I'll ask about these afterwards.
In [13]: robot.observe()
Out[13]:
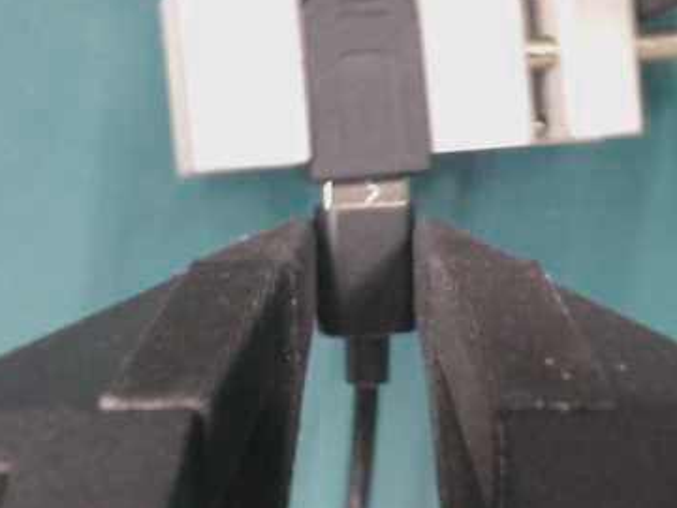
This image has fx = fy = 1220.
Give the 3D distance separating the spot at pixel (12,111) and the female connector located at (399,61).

0.062 m.

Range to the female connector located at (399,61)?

0.163 m.

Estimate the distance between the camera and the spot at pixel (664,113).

0.198 m.

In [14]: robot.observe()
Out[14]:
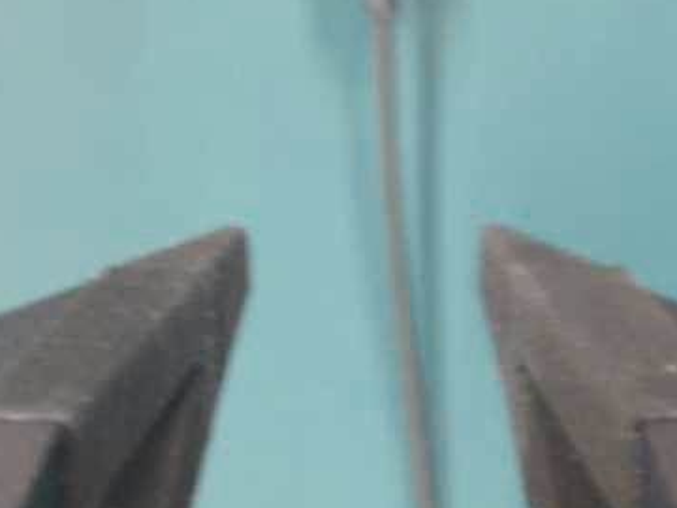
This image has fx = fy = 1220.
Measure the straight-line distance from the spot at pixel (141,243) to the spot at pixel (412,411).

0.066 m.

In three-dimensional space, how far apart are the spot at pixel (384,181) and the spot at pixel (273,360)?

0.043 m.

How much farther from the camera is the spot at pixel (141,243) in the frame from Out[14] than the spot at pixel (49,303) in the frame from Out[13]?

0.062 m.

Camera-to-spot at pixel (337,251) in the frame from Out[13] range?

0.165 m.

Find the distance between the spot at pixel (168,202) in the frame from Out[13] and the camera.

0.192 m.

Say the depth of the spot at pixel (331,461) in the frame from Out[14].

0.252 m.

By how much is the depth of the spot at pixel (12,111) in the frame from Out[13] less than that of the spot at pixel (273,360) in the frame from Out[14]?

0.065 m.

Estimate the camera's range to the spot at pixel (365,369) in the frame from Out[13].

0.171 m.

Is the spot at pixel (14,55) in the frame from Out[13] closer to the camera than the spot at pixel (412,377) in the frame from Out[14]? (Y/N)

Y.

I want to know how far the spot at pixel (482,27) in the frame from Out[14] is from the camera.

0.254 m.

